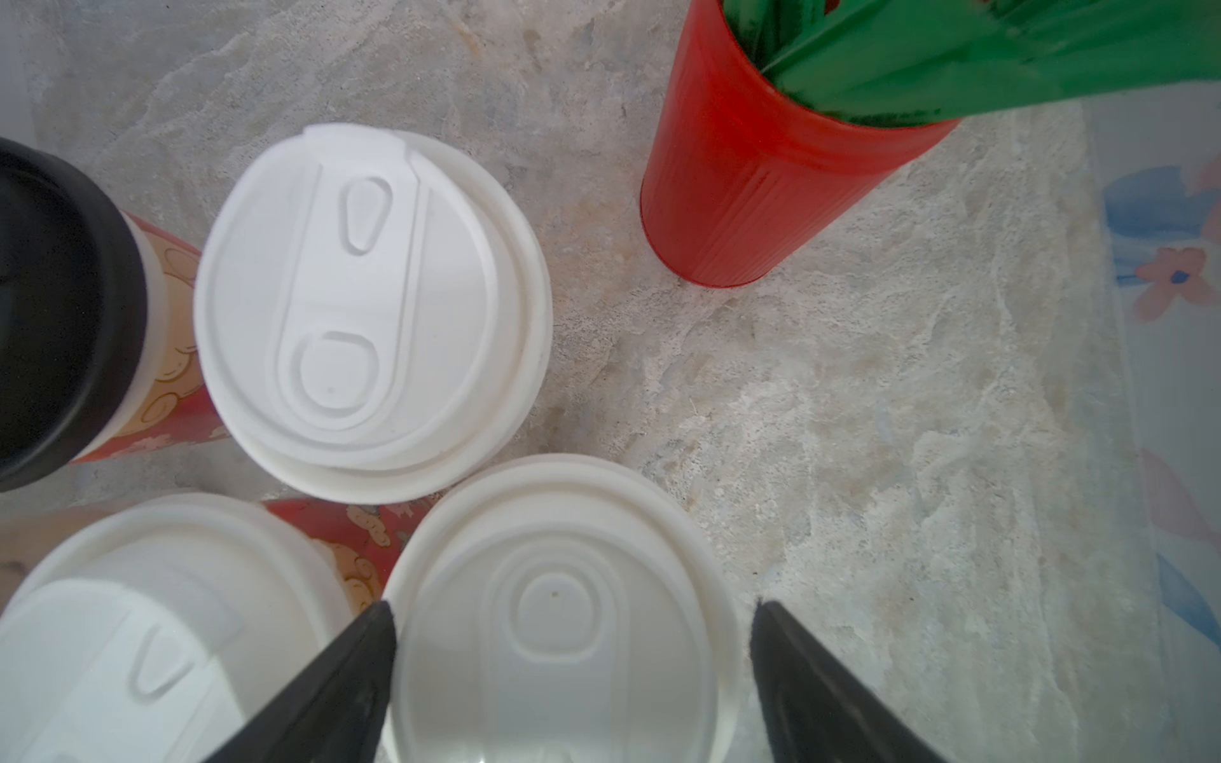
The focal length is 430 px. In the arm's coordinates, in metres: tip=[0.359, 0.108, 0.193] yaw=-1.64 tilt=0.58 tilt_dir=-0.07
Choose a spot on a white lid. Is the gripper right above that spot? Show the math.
White lid: pixel (570, 642)
Going straight down, the gripper lands at: (586, 625)
Error right in the picture ≈ -0.003 m
Error up in the picture ≈ 0.000 m
Picture right, in the arm's axes = (cos(yaw), sin(yaw)) = (cos(-1.64), sin(-1.64)) = (-0.069, -0.998)
Picture up, in the arm's axes = (-sin(yaw), cos(yaw)) = (0.998, -0.069)
Move = error right × picture right + error up × picture up = -0.003 × (-0.069, -0.998) + 0.000 × (0.998, -0.069) = (0.000, 0.003) m
New position = tip + move = (0.359, 0.108) + (0.000, 0.003) = (0.359, 0.111) m
Distance to move = √(0.000² + 0.003²) = 0.003 m
Lined up (within 0.02 m)? 0.003 < 0.02, so yes
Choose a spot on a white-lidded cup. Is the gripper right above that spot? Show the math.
White-lidded cup: pixel (375, 287)
Going straight down, the gripper lands at: (586, 625)
Error right in the picture ≈ -0.049 m
Error up in the picture ≈ 0.070 m
Picture right, in the arm's axes = (cos(yaw), sin(yaw)) = (cos(-1.64), sin(-1.64)) = (-0.069, -0.998)
Picture up, in the arm's axes = (-sin(yaw), cos(yaw)) = (0.998, -0.069)
Move = error right × picture right + error up × picture up = -0.049 × (-0.069, -0.998) + 0.070 × (0.998, -0.069) = (0.073, 0.044) m
New position = tip + move = (0.359, 0.108) + (0.073, 0.044) = (0.432, 0.152) m
Distance to move = √(0.073² + 0.044²) = 0.085 m
Lined up (within 0.02 m)? 0.085 ≥ 0.02, so no
